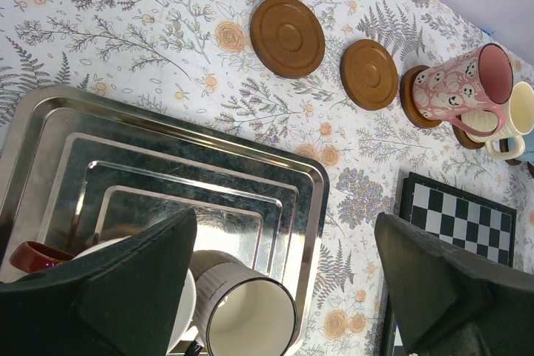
the dark-red cup at x=38, y=256 lateral side ... left
